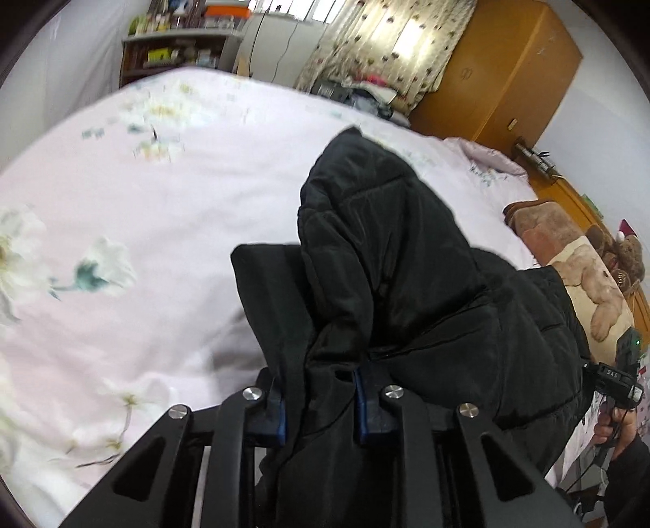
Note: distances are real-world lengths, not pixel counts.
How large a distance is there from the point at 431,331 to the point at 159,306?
18.3 cm

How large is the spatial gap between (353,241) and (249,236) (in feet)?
0.506

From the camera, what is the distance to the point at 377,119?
0.944 meters

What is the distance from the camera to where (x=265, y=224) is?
25.9 cm

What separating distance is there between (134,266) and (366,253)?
0.592ft

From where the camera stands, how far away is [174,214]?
0.697 feet

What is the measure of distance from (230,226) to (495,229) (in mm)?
723

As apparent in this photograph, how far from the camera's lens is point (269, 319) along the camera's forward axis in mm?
108

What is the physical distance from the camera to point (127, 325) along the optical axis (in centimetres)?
13.8

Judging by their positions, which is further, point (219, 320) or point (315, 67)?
point (315, 67)

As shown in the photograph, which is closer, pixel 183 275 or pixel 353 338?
pixel 353 338

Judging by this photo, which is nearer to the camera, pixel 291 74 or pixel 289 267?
pixel 289 267

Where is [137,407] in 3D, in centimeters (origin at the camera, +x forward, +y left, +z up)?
(11.2, 11.8, -8.3)

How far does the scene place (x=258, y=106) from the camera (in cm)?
50.5

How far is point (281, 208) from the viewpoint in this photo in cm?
28.5

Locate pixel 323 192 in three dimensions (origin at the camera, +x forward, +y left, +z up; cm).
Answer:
(12.2, -0.2, 4.4)

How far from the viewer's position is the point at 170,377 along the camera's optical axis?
0.136 metres
